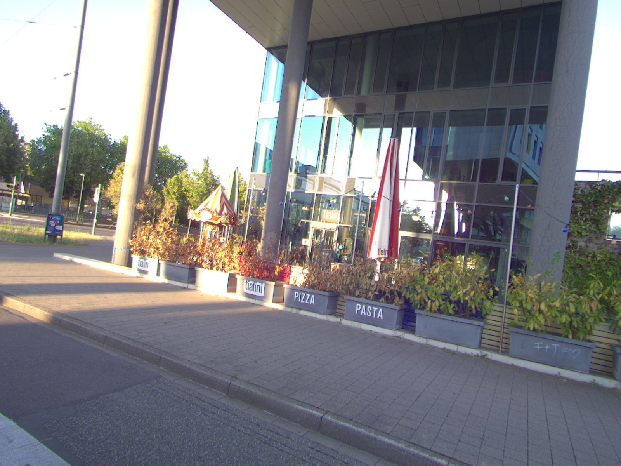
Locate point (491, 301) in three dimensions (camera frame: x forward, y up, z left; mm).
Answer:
(5880, -1012, -2790)

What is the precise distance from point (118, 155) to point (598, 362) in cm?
7491

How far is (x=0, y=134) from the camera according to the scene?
1925 inches

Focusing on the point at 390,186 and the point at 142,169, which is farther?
the point at 142,169

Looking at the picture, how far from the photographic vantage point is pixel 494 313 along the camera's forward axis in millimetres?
6162

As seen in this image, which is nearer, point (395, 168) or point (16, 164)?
point (395, 168)

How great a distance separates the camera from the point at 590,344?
510 centimetres

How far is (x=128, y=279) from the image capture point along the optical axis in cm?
926

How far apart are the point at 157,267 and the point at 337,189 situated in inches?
370

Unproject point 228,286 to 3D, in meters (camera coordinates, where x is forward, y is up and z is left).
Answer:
(8.28, -1.13, 1.78)

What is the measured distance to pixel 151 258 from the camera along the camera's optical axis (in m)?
10.3

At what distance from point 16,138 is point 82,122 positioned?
20.5 m

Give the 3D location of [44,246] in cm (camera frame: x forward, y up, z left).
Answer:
(1550, -53, 1082)

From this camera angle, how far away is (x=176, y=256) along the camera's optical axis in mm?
9145

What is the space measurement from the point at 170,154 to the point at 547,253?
249 feet

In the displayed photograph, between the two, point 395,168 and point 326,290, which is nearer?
point 326,290

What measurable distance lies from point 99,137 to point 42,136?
893 centimetres

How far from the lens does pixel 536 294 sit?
5.60 metres

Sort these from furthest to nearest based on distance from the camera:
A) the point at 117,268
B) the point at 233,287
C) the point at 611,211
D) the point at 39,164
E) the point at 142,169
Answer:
the point at 39,164 → the point at 611,211 → the point at 142,169 → the point at 117,268 → the point at 233,287

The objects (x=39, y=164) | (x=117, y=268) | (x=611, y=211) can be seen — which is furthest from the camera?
(x=39, y=164)

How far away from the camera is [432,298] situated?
617cm

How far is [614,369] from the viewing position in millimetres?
5352

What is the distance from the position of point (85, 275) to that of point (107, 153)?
72.1 m
